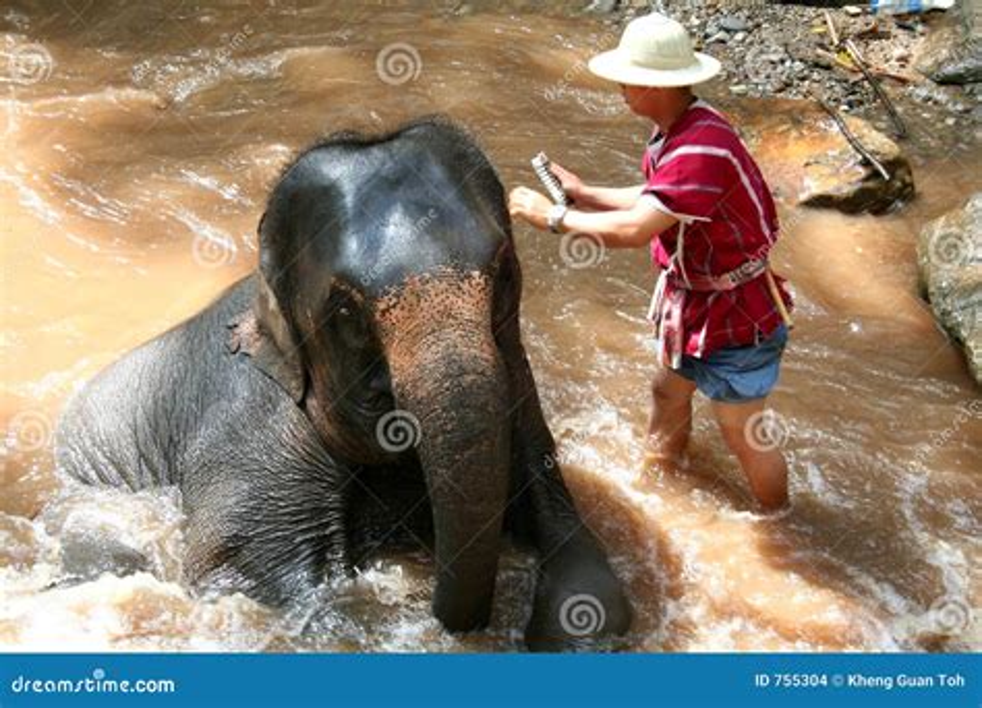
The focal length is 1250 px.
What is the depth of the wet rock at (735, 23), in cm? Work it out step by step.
Edges: (717, 23), (748, 23)
Actual span ≈ 21.4 cm
Span in the image = 748 − 717 = 31 px
Distance = focal length × actual span ÷ span in the image = 1250 × 21.4 ÷ 31 = 862.9 cm
